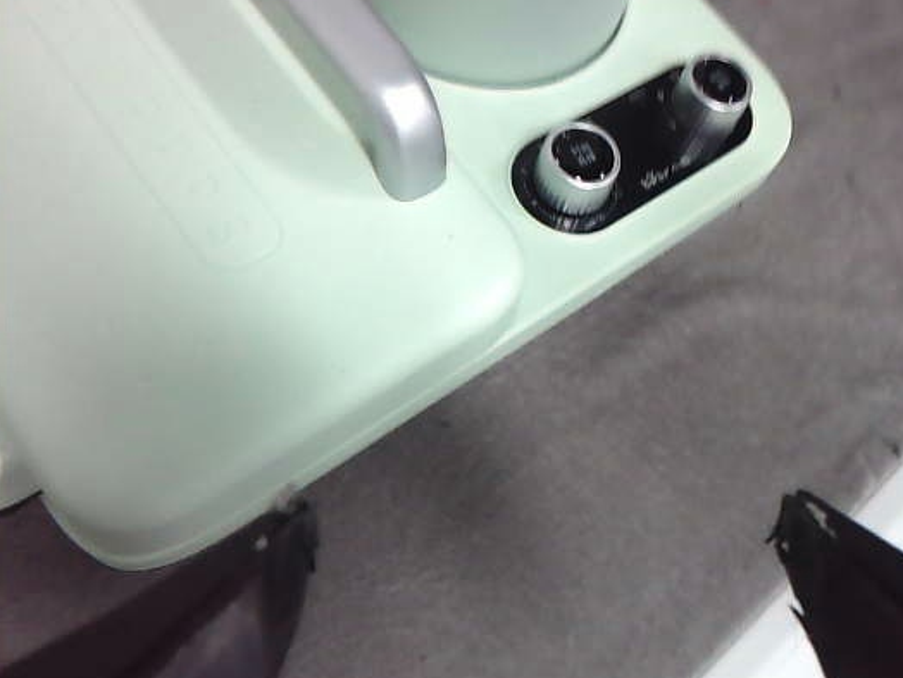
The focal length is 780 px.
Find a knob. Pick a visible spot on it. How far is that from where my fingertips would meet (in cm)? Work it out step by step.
Where the fingertips would meet: pixel (556, 520), depth ~ 12.3 cm
Knob: pixel (578, 157), depth ~ 31.5 cm
Ahead = object depth - fingertip depth = 31.5 - 12.3 = 19.2 cm
Right of the fingertips ~ 1.0 cm
Down from the fingertips ~ -10.0 cm
Distance = sqrt(ahead**2 + right**2 + down**2) = sqrt(19.2**2 + 1.0**2 + (-10.0)**2) = 21.7 cm
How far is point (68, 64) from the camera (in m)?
0.261
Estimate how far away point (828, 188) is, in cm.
44.7
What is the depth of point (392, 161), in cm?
25.6
